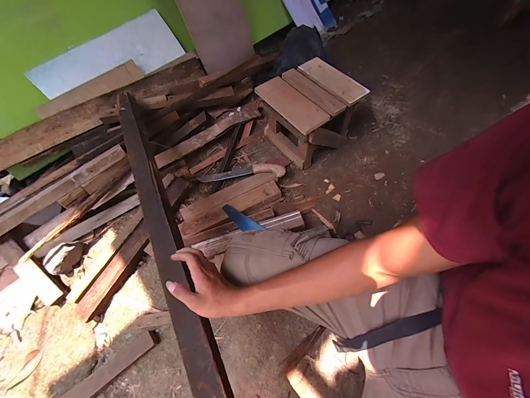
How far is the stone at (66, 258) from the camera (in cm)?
84.3
